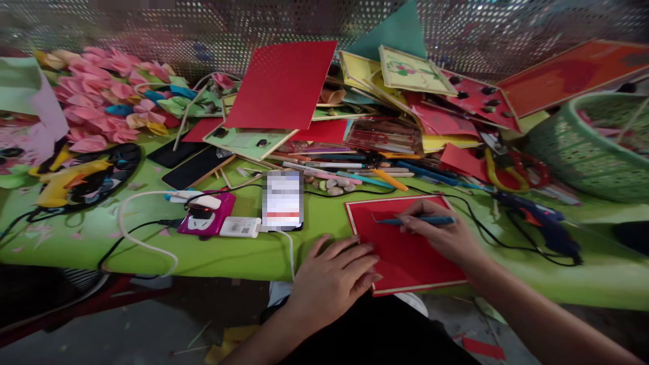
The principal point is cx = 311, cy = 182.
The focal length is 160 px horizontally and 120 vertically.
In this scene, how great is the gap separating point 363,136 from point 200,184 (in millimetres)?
374

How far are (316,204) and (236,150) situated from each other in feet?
0.68

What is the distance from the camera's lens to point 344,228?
0.923 ft

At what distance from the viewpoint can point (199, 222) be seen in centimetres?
25.7

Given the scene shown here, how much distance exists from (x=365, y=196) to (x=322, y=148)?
170 millimetres

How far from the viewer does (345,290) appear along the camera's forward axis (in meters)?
0.20

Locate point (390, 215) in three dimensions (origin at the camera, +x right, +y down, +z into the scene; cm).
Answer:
(14.6, 8.1, 29.8)

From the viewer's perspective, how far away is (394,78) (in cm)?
29.6

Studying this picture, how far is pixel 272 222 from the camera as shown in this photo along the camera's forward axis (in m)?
0.27

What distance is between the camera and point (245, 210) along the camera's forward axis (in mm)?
298

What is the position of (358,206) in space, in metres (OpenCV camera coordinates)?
(0.088, 0.061, 0.303)

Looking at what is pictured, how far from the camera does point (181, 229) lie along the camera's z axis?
0.834 ft

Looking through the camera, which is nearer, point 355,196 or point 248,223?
point 248,223

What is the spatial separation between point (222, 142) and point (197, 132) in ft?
0.38

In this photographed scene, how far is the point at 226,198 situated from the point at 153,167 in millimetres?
228

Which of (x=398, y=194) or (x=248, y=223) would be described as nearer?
(x=248, y=223)

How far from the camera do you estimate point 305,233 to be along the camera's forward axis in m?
0.28

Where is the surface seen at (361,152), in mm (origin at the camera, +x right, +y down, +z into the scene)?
(108, -86, 349)

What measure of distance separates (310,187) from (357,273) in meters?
0.19

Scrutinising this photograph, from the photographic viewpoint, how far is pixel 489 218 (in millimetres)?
303
